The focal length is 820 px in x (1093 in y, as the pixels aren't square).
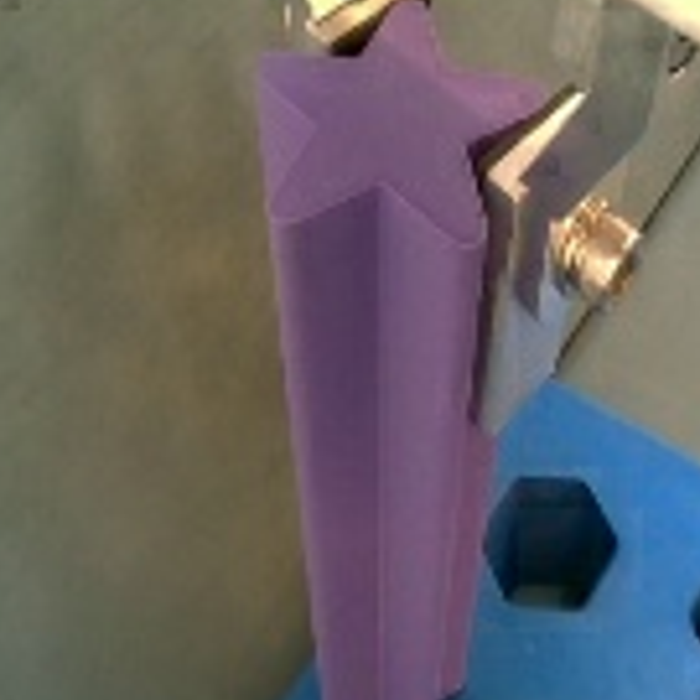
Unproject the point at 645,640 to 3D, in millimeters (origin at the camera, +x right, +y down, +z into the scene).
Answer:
(86, 64, 229)

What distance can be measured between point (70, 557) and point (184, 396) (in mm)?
53

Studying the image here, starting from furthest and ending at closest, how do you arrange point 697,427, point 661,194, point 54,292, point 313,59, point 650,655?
1. point 661,194
2. point 697,427
3. point 54,292
4. point 650,655
5. point 313,59

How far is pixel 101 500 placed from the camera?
0.255 m

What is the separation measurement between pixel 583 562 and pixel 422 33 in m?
0.184

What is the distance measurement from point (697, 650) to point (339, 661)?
0.363 ft

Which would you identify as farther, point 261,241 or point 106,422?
point 261,241

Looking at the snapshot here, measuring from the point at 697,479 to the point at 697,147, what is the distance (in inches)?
8.54

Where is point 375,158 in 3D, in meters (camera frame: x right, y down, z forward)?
(0.004, -0.020, 0.117)

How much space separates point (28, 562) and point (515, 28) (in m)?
0.262

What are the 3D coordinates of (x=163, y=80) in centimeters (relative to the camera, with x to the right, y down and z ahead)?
(-6.3, -6.8, 28.7)

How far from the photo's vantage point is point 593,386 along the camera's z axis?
1.155 feet

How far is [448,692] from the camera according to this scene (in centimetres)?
20.8

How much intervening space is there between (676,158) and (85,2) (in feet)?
0.933

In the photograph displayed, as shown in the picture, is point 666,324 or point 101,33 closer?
point 101,33

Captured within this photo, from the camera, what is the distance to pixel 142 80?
0.930 ft

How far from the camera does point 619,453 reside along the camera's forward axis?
26.7cm

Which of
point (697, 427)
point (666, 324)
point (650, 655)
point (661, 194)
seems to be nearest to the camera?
point (650, 655)

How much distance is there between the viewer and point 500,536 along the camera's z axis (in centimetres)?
27.3

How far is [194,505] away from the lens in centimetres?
26.9

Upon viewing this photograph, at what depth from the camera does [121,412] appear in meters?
0.262

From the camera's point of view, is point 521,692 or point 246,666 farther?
point 246,666

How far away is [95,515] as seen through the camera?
0.253 m
